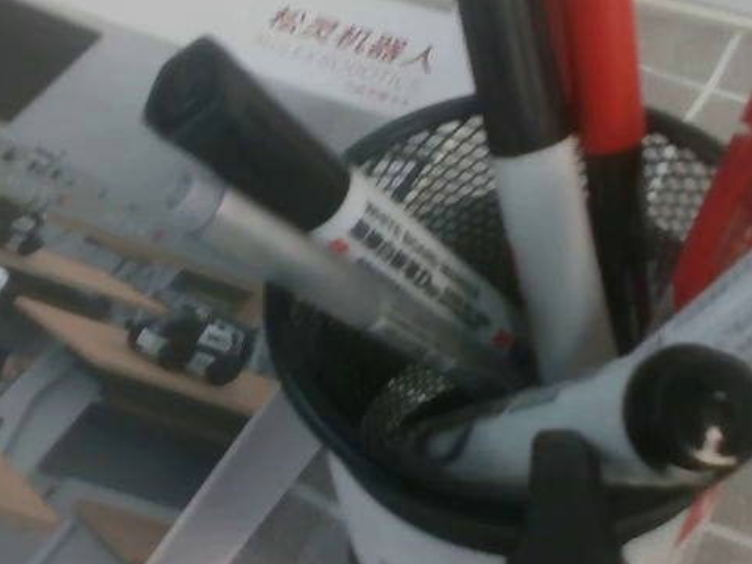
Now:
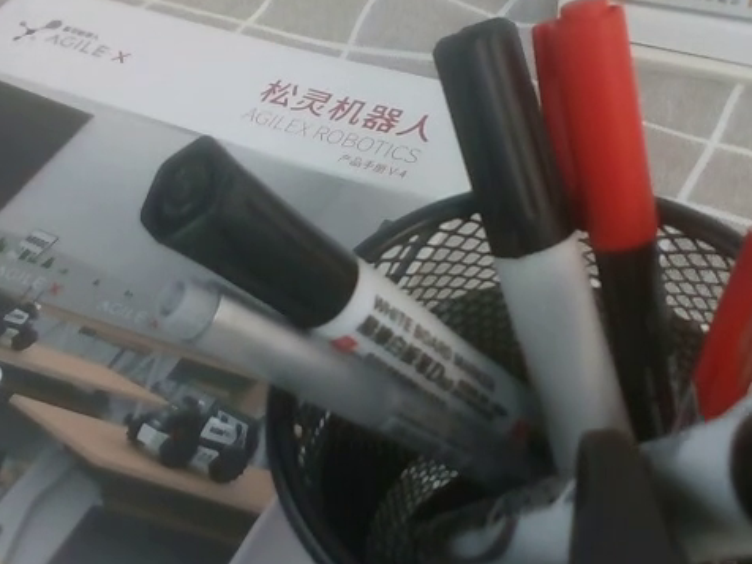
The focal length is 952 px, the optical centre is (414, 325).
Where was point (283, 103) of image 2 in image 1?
[291, 30]
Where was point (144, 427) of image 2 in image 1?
[144, 331]
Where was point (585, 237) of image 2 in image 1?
[578, 142]
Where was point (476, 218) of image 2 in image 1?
[473, 122]
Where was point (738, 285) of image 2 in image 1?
[719, 188]
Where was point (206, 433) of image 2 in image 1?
[203, 339]
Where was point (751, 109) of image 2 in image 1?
[751, 57]
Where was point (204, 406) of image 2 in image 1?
[202, 314]
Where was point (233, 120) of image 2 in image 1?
[240, 45]
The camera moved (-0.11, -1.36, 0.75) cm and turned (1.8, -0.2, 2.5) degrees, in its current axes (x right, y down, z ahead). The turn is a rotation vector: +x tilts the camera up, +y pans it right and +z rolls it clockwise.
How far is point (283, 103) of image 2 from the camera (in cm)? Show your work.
In image 1: (291, 30)
Lens distortion: small
Without the rotation = (291, 30) rotated by (-1.8, 0.2, -2.5) degrees = (283, 68)
Parallax in y = 68 − 103 = -35 px
Pixels from centre = 68 − 325 = -257 px
Depth = (focal length × move down − pixels from centre × move ahead) / parallax = (952 × (-1.36) − (-257) × 0.75) / (-35) = (-1294.72 − (-192.75)) / (-35) = -1101.97 / (-35) = 31.5 cm
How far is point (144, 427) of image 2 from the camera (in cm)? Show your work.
In image 1: (144, 331)
Lens distortion: small
Without the rotation = (144, 331) rotated by (-1.8, 0.2, -2.5) degrees = (149, 373)
Parallax in y = 373 − 427 = -54 px
Pixels from centre = 373 − 325 = 48 px
Depth = (focal length × move down − pixels from centre × move ahead) / parallax = (952 × (-1.36) − 48 × 0.75) / (-54) = (-1294.72 − 36) / (-54) = -1330.72 / (-54) = 24.6 cm
